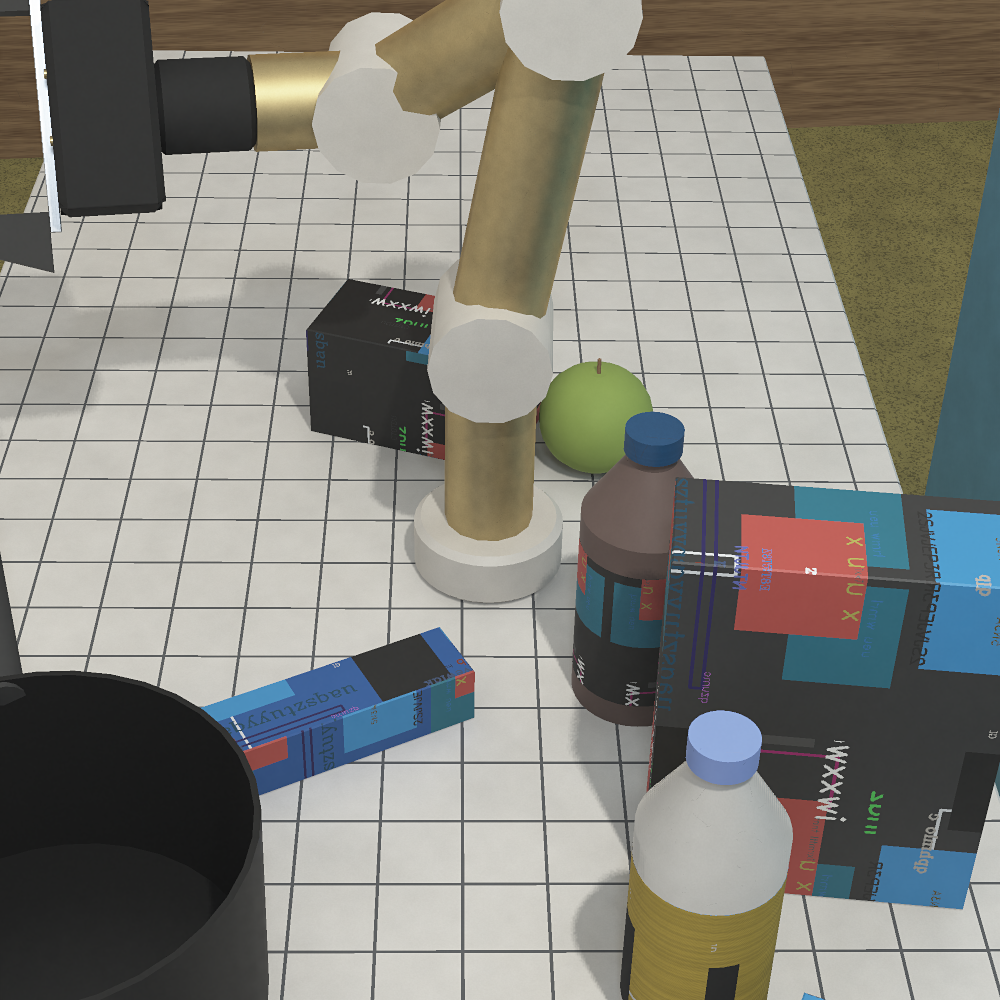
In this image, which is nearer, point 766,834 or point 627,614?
point 766,834

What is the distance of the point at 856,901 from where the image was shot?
92.1 centimetres

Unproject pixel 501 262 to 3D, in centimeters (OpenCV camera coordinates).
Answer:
(0.1, -12.4, 97.7)

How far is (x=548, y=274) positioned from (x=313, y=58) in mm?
169

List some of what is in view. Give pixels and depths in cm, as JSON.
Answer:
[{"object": "box", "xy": [843, 672], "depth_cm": 83.4}]

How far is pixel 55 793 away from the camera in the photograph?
3.002 feet

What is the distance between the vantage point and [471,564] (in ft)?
3.53

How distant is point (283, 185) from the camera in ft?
4.95

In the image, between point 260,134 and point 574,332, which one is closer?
point 260,134

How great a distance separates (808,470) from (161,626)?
0.43 meters

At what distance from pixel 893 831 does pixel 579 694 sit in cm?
20.6

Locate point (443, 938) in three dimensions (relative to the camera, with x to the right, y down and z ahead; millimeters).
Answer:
(-27, 211, 898)

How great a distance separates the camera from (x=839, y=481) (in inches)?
47.26

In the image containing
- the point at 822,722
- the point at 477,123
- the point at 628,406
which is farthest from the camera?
the point at 477,123

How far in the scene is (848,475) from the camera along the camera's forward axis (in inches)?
47.48

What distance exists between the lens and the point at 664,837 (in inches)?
30.51

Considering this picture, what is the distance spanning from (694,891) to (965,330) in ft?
4.05

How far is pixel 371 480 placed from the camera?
1.19 metres
